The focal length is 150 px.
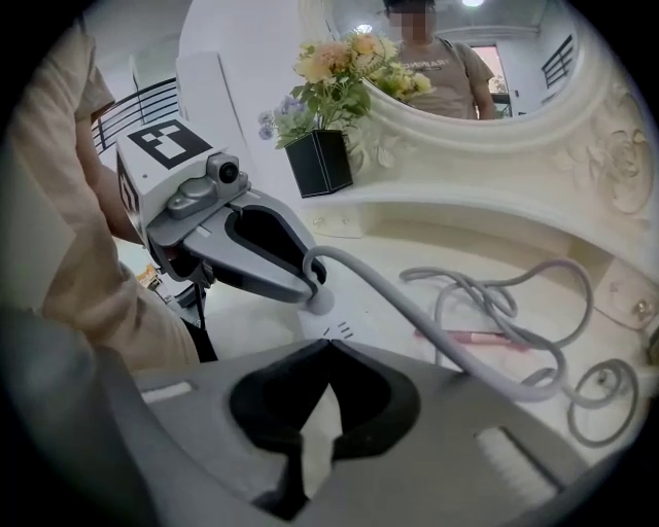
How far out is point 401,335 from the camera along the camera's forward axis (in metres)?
0.140

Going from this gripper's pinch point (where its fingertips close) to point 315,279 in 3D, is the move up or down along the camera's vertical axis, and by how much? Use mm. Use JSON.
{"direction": "up", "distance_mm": 38}

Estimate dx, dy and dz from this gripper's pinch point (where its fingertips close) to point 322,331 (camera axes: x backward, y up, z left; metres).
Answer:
(-0.033, -0.014, 0.001)

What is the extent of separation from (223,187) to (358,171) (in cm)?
30.2

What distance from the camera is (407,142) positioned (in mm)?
228

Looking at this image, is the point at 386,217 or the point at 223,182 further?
the point at 386,217

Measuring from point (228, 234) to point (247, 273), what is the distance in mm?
35

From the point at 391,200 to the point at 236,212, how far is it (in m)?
0.194

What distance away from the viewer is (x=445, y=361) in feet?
0.342

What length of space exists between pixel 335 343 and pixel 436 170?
310 mm

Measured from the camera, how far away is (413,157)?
0.238 m

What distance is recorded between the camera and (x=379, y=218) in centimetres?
33.4

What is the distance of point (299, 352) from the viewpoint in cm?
8.5

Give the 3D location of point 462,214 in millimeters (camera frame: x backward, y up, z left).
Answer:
(-224, 84, -237)

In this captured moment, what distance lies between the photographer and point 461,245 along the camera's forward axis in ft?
0.681

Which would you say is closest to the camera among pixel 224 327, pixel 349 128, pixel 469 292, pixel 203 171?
pixel 203 171

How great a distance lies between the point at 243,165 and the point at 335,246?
862 mm

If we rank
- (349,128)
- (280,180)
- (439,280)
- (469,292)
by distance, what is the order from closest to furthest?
(469,292), (439,280), (349,128), (280,180)

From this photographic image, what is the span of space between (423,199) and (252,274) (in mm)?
208

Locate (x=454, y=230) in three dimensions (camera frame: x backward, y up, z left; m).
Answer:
(-0.242, 0.058, -0.230)

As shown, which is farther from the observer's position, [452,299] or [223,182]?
[452,299]

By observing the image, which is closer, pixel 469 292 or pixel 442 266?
pixel 469 292

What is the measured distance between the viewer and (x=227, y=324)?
228 mm

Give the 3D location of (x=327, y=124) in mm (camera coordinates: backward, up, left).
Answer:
(-240, 262, 5)

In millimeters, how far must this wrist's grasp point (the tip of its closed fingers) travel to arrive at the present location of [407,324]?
96

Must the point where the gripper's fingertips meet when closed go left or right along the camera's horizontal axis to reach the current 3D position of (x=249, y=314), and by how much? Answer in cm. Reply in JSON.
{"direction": "left", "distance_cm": 12.6}

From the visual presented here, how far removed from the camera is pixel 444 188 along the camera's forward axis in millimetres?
184
